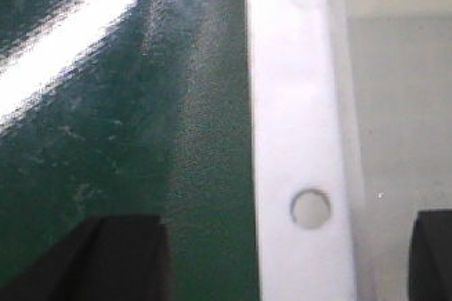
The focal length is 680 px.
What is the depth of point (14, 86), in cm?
34.4
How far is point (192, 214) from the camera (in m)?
0.327
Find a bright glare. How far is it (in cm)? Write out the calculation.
Position in the image: (11, 86)
Endpoints: (64, 9), (96, 46)
Size in the image = √((96 - 64)² + (46 - 9)²) = 49 px
Actual size ≈ 2.7 cm
Distance = focal length × actual size / size in the image = 680 × 2.7 / 49 = 37.5 cm
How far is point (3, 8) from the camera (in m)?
0.358
